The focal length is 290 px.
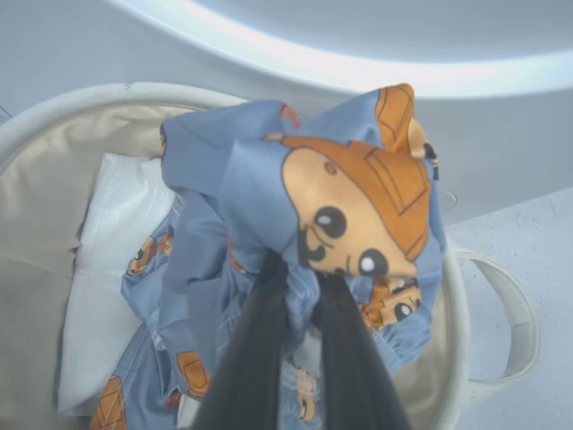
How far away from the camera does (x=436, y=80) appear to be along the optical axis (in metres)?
0.181

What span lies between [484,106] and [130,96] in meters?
0.234

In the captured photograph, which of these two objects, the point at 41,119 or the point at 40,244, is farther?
the point at 40,244

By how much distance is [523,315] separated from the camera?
251mm

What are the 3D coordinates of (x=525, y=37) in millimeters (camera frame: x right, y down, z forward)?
(136, -102, 151)

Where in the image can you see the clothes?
(345, 196)

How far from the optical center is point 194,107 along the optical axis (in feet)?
0.683

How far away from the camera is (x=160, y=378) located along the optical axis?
8.68 inches

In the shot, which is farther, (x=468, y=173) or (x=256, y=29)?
(x=468, y=173)

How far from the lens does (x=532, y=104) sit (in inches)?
6.79

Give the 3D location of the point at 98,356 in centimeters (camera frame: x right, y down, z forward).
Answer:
(-14.5, 10.9, 23.6)

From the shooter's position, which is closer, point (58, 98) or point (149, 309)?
point (58, 98)

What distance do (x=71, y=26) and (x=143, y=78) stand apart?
4.7 cm

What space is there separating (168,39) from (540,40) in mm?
215

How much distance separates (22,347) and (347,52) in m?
0.280

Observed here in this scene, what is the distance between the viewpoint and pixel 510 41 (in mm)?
155

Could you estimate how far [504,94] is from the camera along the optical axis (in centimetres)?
17.1

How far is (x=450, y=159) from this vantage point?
0.831ft
